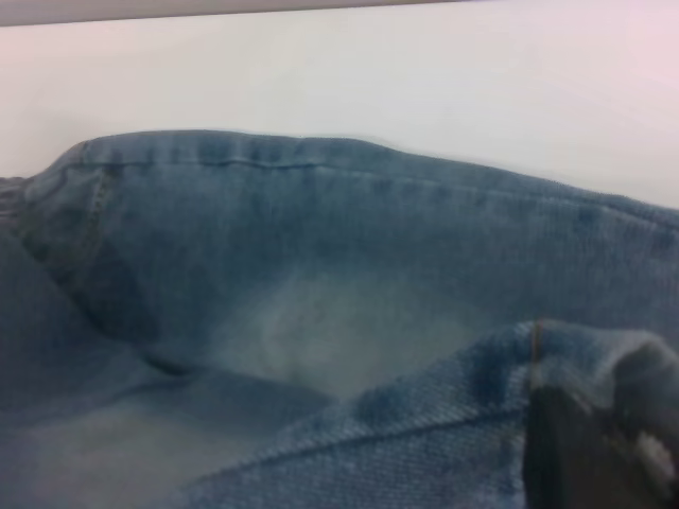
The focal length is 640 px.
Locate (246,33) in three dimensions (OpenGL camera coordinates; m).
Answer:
(-0.065, 0.169, -0.485)

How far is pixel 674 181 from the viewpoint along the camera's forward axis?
297 mm

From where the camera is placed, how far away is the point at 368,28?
0.425 m

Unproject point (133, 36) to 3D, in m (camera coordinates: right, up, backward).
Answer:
(-0.171, 0.191, -0.555)

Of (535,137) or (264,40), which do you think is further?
(264,40)

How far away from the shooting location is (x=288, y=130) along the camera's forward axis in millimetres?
428

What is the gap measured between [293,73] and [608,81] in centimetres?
20.4

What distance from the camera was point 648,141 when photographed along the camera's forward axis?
1.014ft

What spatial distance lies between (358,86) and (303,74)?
4.7cm

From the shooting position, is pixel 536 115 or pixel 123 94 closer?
pixel 536 115

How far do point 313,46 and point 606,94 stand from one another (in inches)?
7.85

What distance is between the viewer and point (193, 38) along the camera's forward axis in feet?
1.678

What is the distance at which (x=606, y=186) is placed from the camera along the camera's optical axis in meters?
0.312

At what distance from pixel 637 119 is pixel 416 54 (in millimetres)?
138

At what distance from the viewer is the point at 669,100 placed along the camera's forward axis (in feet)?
1.018

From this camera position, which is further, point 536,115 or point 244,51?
point 244,51

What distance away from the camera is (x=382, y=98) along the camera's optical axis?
0.397 m

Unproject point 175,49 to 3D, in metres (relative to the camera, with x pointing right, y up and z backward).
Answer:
(-0.126, 0.168, -0.516)

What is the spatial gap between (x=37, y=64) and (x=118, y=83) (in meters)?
0.132

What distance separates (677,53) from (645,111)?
0.033m

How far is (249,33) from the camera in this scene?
0.483 m
